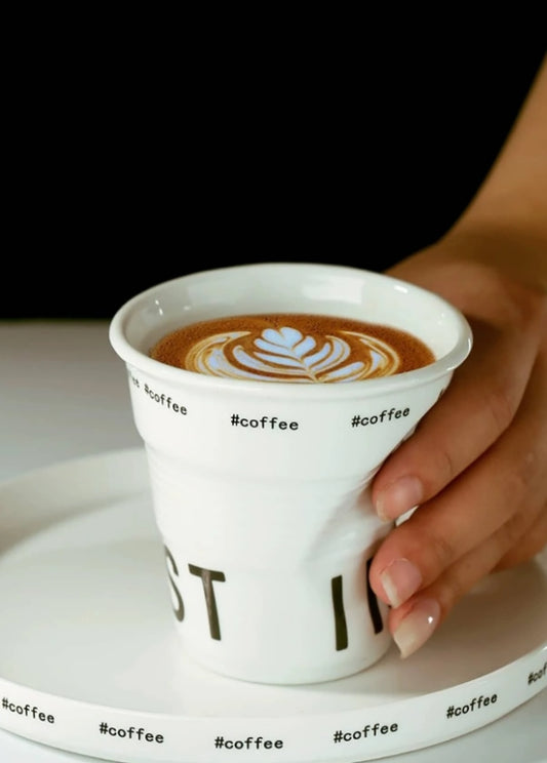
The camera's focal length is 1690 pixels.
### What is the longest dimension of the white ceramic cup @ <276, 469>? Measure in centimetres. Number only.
9.9

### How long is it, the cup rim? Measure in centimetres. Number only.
8.1

